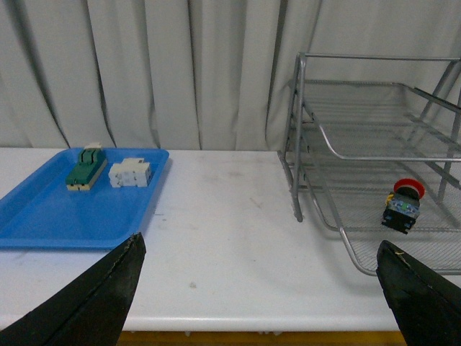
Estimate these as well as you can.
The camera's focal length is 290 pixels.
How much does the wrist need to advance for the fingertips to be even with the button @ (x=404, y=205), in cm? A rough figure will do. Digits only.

22

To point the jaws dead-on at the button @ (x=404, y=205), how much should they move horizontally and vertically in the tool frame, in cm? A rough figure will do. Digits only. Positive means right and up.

[+21, -14]

